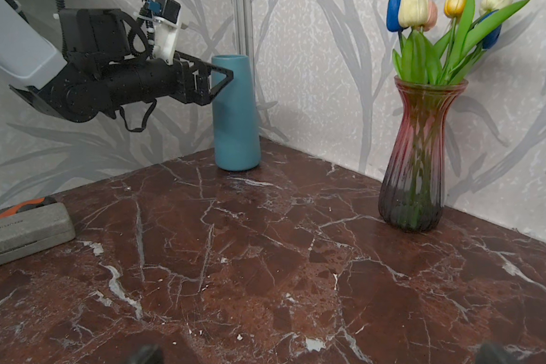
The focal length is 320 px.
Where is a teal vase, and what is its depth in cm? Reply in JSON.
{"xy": [236, 125], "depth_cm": 64.4}
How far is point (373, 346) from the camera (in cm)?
32.7
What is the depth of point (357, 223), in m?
0.526
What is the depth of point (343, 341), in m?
0.332
